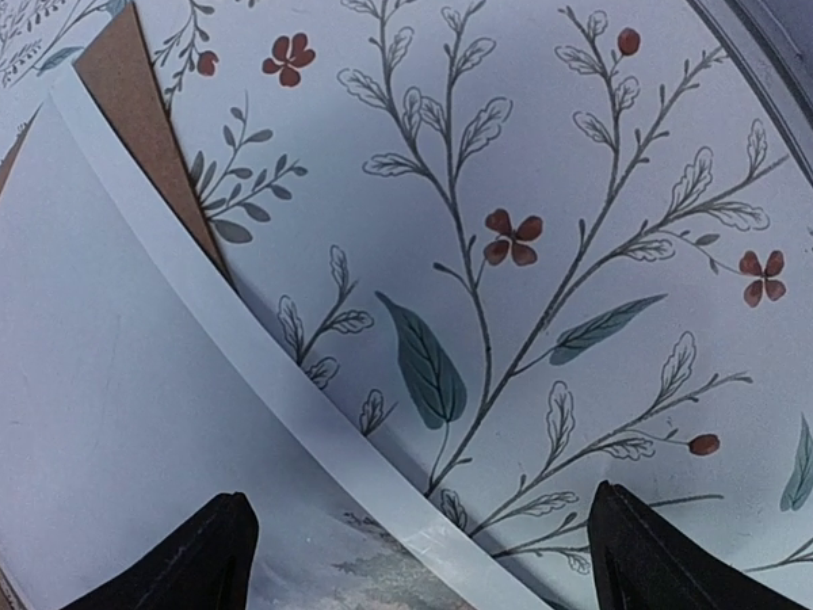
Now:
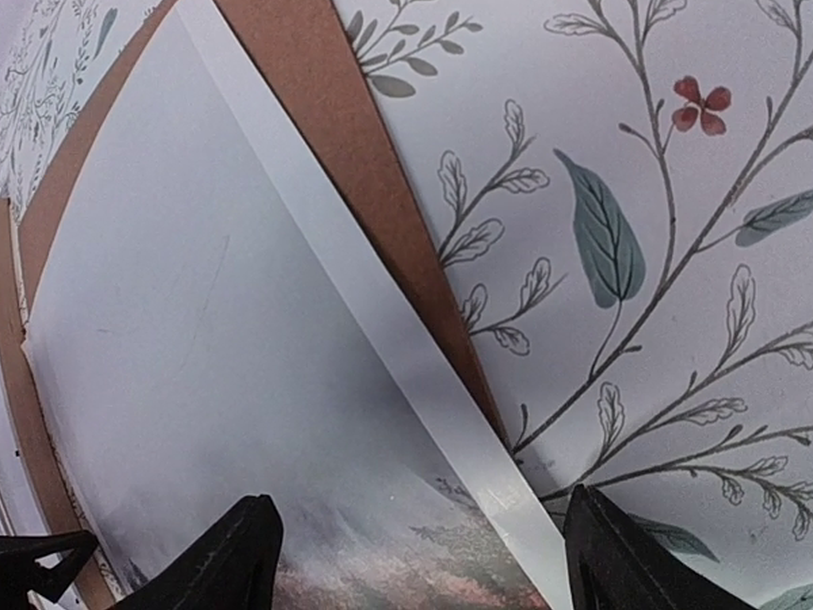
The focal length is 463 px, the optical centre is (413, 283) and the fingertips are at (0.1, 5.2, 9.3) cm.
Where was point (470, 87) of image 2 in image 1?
[300, 232]
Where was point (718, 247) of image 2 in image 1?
[534, 368]
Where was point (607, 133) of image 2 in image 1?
[424, 272]
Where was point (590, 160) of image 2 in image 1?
[408, 300]
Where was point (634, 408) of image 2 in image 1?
[473, 508]
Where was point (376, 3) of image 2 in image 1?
[214, 144]
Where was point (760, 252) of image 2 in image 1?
[575, 368]
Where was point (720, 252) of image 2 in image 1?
[535, 373]
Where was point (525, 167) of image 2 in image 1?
[351, 309]
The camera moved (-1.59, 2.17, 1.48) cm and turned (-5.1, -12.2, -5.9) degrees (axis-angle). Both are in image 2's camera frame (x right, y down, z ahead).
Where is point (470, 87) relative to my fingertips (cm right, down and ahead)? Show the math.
In image 1: (300, 232)
Lens distortion: too large to triangulate
Depth by eye ~ 10.3 cm
Right of the camera ~ 1.4 cm
Down from the camera ~ -4.7 cm
Offset = (right, down, depth) - fingertips = (1.4, -4.7, 10.3) - (0.1, 5.2, 9.3) = (1.3, -9.9, 1.0) cm
Would the fingertips close on that exact spot? no
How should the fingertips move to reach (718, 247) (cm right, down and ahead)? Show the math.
In image 1: (534, 368)
Lens distortion: too large to triangulate
Depth by eye ~ 8.0 cm
Right of the camera ~ 6.3 cm
Down from the camera ~ -0.7 cm
Offset = (right, down, depth) - fingertips = (6.3, -0.7, 8.0) - (0.1, 5.2, 9.3) = (6.2, -5.9, -1.3) cm
Would the fingertips close on that exact spot? no
